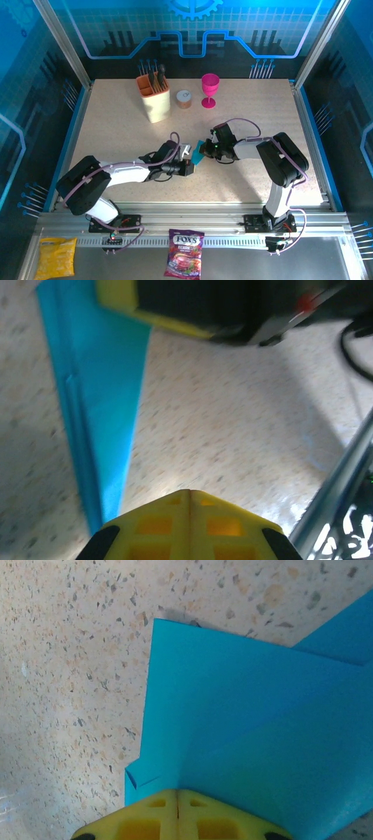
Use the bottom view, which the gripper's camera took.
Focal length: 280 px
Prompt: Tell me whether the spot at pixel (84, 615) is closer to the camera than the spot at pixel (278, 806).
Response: no

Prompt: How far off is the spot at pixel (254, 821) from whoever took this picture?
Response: From the viewpoint of this photo, the spot at pixel (254, 821) is 6.9 cm away.

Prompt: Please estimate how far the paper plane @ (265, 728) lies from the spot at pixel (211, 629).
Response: The direct distance between the paper plane @ (265, 728) and the spot at pixel (211, 629) works out to 3.0 cm.

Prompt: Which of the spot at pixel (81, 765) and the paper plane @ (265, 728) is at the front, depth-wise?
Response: Comparing how far the spot at pixel (81, 765) and the paper plane @ (265, 728) are from the camera, the nearer is the paper plane @ (265, 728).

